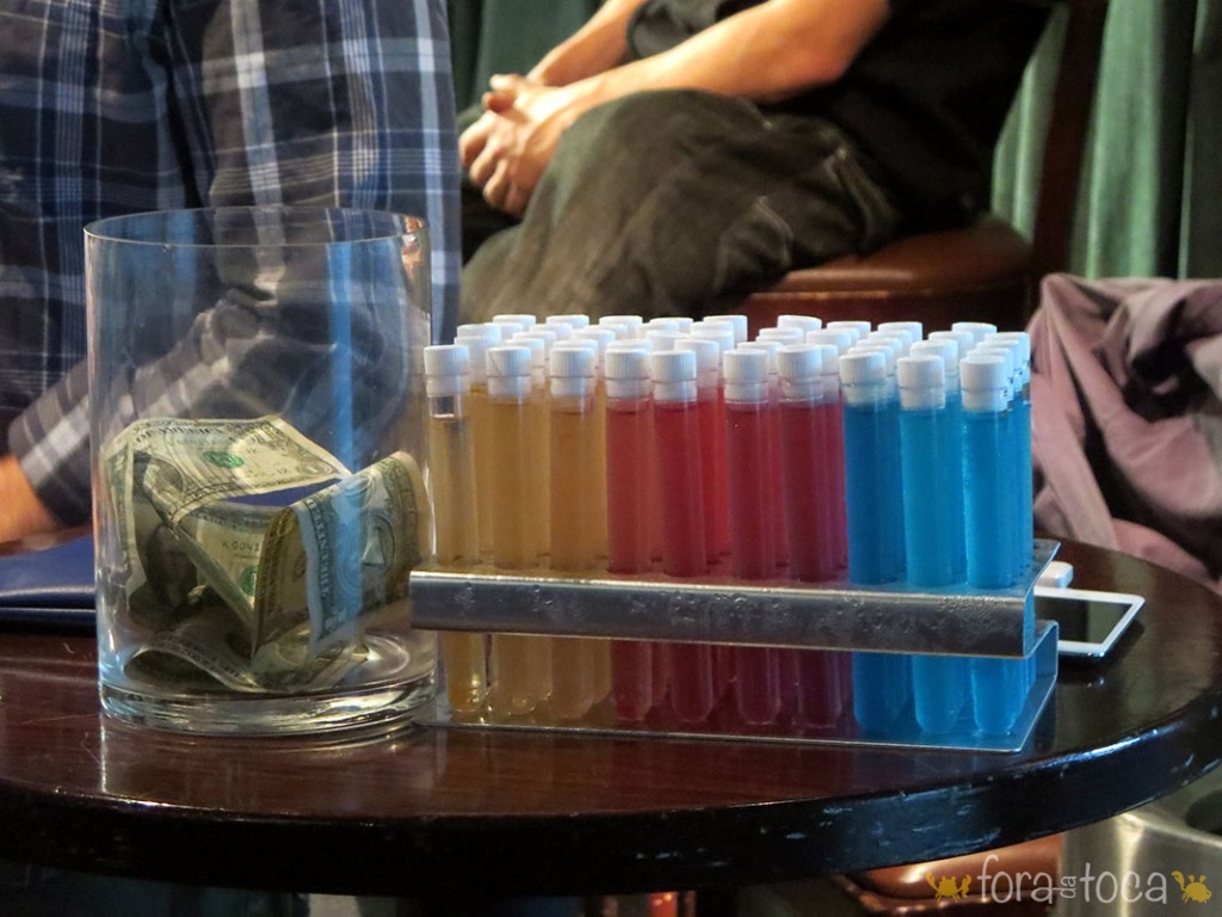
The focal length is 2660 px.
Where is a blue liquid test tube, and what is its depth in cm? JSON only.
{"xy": [872, 522], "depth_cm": 106.4}
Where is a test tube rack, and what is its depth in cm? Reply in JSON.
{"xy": [753, 627], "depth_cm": 106.0}
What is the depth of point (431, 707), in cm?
112.4
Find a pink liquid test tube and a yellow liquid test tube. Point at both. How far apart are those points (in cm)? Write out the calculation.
Pink liquid test tube: pixel (683, 515), depth ≈ 108.6 cm
Yellow liquid test tube: pixel (513, 531), depth ≈ 110.4 cm
Gap across the image ≈ 7.0 cm
Depth gap = 110.4 - 108.6 = 1.8 cm
Total distance = sqrt(gap across the image^2 + depth gap^2) = sqrt(7.0^2 + 1.8^2) = 7.2 cm
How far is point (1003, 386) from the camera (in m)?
1.061
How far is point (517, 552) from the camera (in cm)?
110.4
